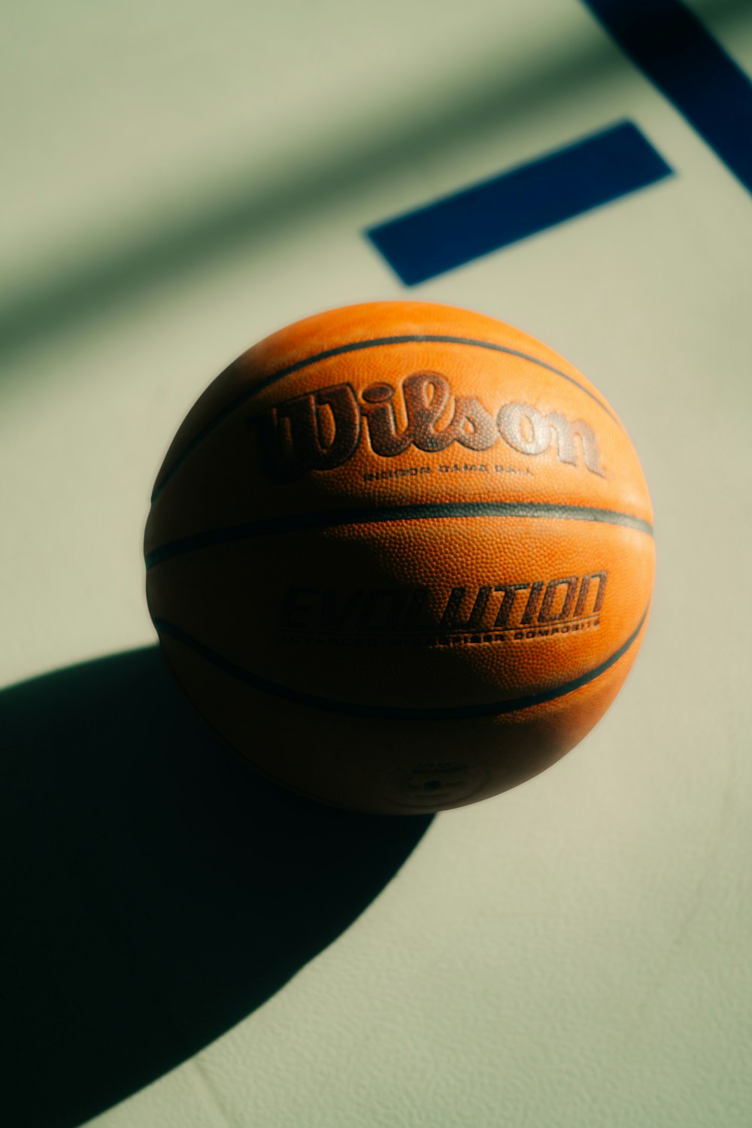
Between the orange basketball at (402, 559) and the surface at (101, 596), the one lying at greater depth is the surface at (101, 596).
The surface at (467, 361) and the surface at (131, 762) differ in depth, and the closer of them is the surface at (467, 361).
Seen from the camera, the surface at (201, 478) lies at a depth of 597 mm.
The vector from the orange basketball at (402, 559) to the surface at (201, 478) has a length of 115 mm.
